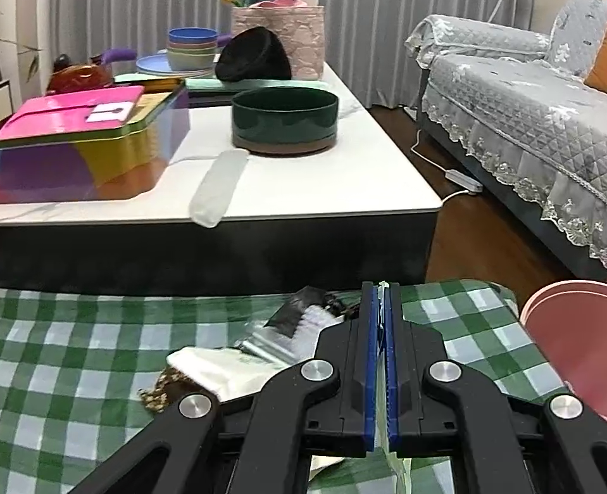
<question>distance from the grey sofa at pixel (602, 137) to the white coffee table at pixel (287, 196)? (Unit: cm)</question>
<answer>72.2 cm</answer>
<question>Guess how far the bin at pixel (602, 353) is from the lens. (Unit: cm)</question>
<answer>45.6 cm</answer>
<question>Estimate the distance from the camera to the dark green bowl at pixel (283, 118). (Unit: cm)</question>
<answer>44.0 cm</answer>
<question>In this picture, how far from the camera is the white coffee table at pixel (287, 196)? (Unit: cm)</question>
<answer>38.4 cm</answer>
<question>How far off is the colourful tin at pixel (78, 151) from whoever took this picture? (Unit: cm)</question>
<answer>33.8 cm</answer>
<question>How far is the grey sofa at pixel (602, 137) from me, looking through this camera? (Unit: cm)</question>
<answer>63.3 cm</answer>
<question>the depth at point (530, 179)? (Unit: cm)</question>
<answer>92.0 cm</answer>
